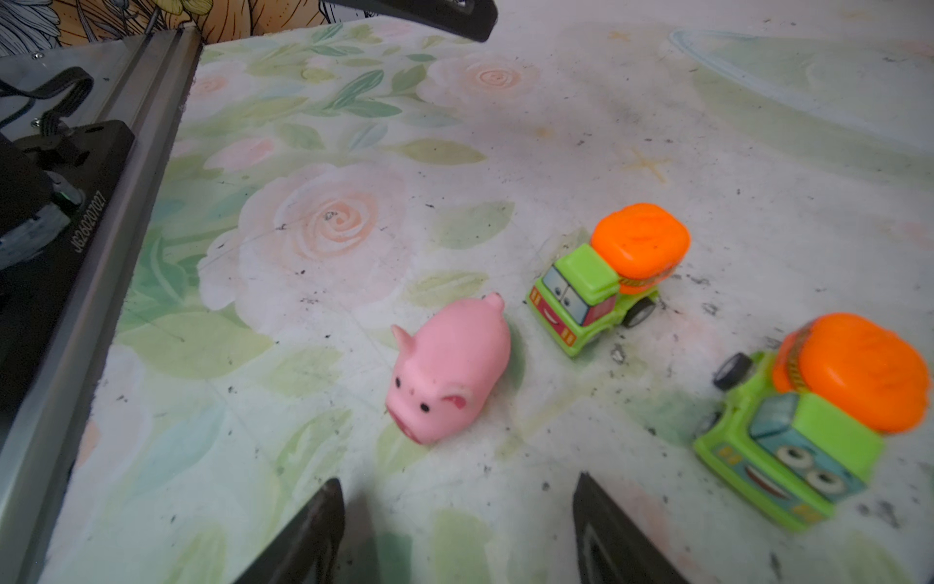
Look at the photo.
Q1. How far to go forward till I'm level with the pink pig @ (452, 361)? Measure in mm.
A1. Close to 18mm.

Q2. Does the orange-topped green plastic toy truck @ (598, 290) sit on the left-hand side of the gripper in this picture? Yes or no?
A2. No.

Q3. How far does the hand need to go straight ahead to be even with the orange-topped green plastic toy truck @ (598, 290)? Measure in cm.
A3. 3.4cm forward.

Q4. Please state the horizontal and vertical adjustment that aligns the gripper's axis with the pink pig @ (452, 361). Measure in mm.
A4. It's 1mm left and 31mm up.

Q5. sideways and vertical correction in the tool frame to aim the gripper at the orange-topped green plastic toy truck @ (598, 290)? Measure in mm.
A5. You'd move 46mm right and 45mm up.

